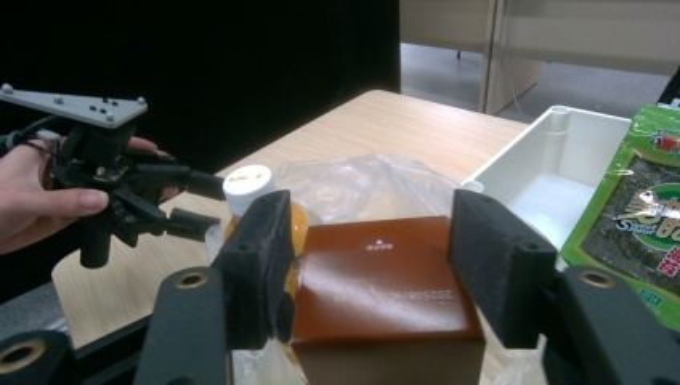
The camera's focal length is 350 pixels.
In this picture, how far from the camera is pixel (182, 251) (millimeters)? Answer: It's 419 millimeters away.
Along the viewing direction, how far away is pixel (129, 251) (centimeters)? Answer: Estimated at 43.2 centimeters.
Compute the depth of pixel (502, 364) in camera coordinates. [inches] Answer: The depth is 10.0 inches.
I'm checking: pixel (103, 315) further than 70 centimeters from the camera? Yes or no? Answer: no
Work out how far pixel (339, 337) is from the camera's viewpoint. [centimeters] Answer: Depth: 8.0 centimeters.
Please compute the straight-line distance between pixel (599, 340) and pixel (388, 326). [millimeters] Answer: Around 41 millimeters, point to point.
